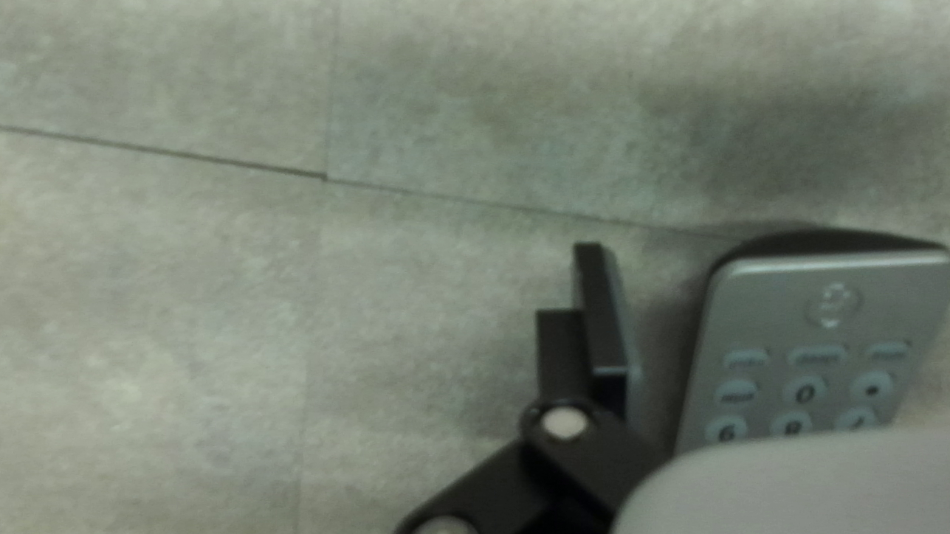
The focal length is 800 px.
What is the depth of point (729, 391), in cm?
16.7
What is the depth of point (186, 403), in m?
0.194
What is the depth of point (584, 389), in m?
0.115
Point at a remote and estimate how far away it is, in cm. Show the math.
Position in the image: (826, 296)
Endpoints: (695, 347), (944, 315)
Apparent span = sqrt((944 - 695)**2 + (347 - 315)**2) = 251 px
Actual span ~ 5.0 cm
Distance = focal length * actual span / apparent span = 800 * 5.0 / 251 = 15.9 cm
